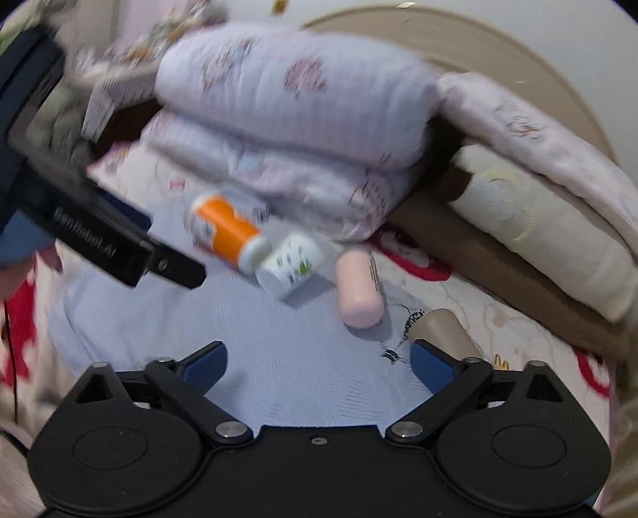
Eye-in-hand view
Which way, right or left in the camera's view, would the orange canister move if kicked on the side turned toward the pink bottle at <362, 306>?
Answer: Left.
To help someone find the orange canister, should I tell them to look left of the pink bottle at <362, 306> in the image?
Answer: Yes.
If y grows downward from the top of the photo, does the orange canister have a smaller y than the pink bottle at <362, 306>?
Answer: Yes.
Suppose a haze effect is added that grows stronger toward the bottom of the picture; which of the orange canister or the pink bottle at <362, 306> looks hazier?
Answer: The pink bottle.
